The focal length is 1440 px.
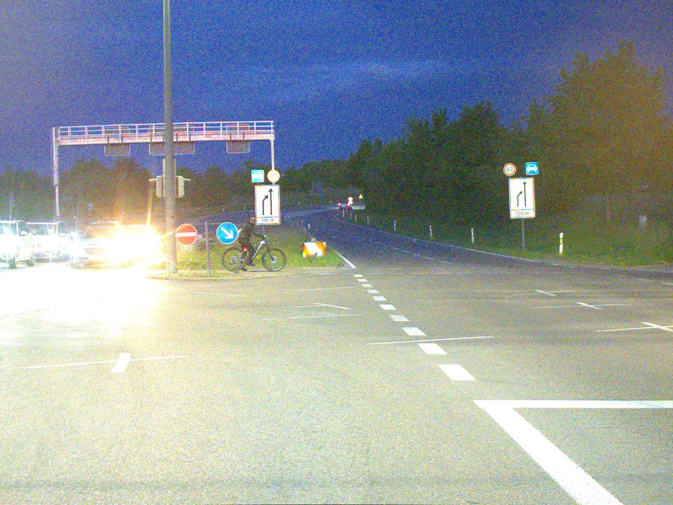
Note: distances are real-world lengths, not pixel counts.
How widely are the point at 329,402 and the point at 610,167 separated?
59253 mm

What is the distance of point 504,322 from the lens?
2287 centimetres

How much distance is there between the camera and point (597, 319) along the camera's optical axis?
77.5 ft

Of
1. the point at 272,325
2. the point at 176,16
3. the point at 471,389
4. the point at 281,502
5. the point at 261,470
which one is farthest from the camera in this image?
the point at 176,16

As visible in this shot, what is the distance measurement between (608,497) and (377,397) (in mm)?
4809

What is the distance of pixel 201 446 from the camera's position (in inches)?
396

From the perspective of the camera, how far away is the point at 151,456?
9.50 metres

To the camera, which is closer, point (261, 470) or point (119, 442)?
point (261, 470)

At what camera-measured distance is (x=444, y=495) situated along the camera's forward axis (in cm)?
816

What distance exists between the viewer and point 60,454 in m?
9.52

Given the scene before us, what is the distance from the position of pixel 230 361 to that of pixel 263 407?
4162 mm

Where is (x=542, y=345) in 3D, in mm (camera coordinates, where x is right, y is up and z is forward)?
(2665, -1190, 18697)

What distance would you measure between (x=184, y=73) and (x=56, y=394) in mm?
30089

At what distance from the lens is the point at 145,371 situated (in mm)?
15009

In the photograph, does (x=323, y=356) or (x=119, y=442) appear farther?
(x=323, y=356)

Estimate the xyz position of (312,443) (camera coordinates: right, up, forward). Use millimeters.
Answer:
(-172, -1341, 10206)

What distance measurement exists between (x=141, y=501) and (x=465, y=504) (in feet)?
5.89

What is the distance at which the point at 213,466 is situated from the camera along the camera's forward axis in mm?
9181

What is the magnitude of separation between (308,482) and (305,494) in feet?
1.18

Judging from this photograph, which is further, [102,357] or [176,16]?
[176,16]

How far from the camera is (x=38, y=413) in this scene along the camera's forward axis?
38.2ft

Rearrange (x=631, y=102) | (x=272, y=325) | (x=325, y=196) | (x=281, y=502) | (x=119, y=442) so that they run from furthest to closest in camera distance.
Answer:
1. (x=325, y=196)
2. (x=631, y=102)
3. (x=272, y=325)
4. (x=119, y=442)
5. (x=281, y=502)

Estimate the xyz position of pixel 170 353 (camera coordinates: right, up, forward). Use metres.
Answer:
(-1.98, -1.20, 17.23)
